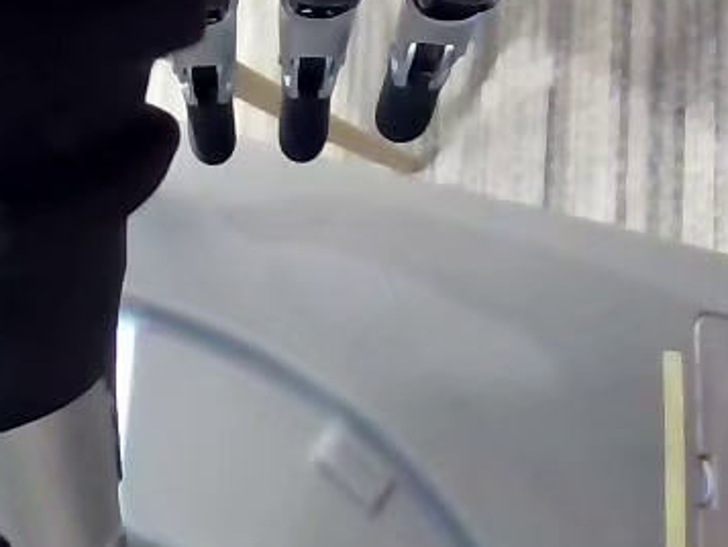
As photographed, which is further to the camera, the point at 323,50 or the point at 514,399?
the point at 514,399

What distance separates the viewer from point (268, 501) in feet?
0.645

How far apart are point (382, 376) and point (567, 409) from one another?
99 millimetres

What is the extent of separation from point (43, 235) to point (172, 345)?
14.2 cm

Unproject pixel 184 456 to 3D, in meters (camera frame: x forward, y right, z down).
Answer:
(0.182, -0.055, 0.056)

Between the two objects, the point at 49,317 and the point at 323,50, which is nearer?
the point at 49,317

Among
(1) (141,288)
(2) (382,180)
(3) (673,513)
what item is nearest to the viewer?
(1) (141,288)

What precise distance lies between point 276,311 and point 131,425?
0.061 m

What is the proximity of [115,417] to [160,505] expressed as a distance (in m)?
0.130

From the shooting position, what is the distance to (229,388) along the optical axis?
192mm

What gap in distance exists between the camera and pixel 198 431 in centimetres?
18.5

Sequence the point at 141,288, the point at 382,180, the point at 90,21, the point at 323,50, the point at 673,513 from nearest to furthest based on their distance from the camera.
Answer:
the point at 90,21, the point at 323,50, the point at 141,288, the point at 382,180, the point at 673,513

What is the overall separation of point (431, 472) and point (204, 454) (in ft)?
0.300

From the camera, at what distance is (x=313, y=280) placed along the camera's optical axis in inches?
8.56

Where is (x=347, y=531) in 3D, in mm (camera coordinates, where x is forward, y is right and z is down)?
(213, -6, 89)

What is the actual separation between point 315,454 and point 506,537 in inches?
3.73

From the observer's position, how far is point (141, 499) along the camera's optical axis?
6.83 inches

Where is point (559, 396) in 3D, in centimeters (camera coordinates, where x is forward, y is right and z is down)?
(28.3, 8.0, 5.2)

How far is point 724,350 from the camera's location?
0.355m

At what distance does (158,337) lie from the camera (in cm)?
18.1

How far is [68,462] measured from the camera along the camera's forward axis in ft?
0.183

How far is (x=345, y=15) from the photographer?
13.5 cm

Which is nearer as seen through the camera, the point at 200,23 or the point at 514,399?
the point at 200,23
